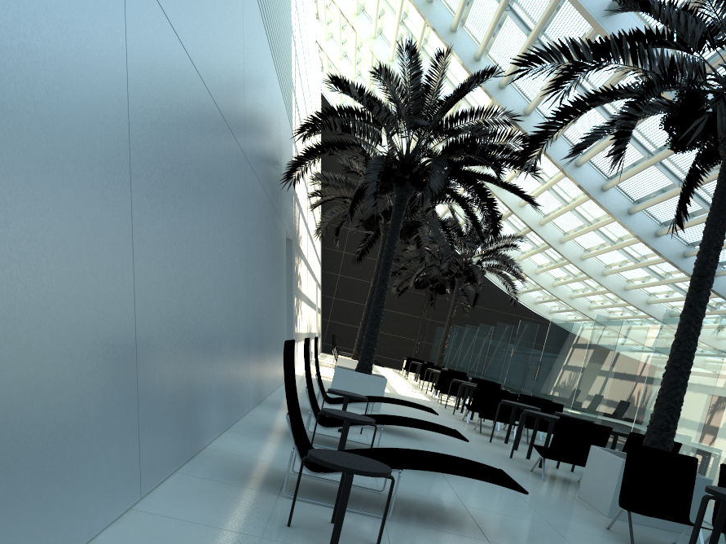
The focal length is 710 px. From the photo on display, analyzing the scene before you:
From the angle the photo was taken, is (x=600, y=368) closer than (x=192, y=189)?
No

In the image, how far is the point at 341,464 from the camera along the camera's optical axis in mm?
4223

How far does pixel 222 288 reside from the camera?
750 centimetres

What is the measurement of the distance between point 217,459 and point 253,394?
3.81 metres

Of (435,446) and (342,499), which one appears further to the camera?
(435,446)

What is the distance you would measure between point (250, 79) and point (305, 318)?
1315 cm

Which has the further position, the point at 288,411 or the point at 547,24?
the point at 547,24

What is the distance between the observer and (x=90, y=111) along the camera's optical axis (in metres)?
3.77

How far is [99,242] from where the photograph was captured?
376 cm

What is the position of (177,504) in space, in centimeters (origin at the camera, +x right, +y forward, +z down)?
(-119, 431, 146)

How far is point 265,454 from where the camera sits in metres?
6.58

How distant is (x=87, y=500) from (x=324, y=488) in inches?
106

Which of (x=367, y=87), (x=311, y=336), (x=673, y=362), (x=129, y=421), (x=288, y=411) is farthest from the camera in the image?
(x=367, y=87)

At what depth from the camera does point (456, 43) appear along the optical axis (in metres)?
20.3

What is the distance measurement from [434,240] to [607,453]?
1846cm

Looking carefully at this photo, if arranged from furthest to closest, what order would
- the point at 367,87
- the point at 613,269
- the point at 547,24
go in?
the point at 367,87, the point at 613,269, the point at 547,24

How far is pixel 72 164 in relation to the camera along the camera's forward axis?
137 inches

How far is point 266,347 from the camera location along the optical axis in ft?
37.5

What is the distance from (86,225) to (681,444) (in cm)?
815

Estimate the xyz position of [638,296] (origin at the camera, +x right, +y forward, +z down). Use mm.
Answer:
(9809, 25993, 900)

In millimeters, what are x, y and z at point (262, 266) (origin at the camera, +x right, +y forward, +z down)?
(-1554, 11213, -72)

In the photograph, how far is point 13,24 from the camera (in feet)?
9.68

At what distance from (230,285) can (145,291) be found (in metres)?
3.41
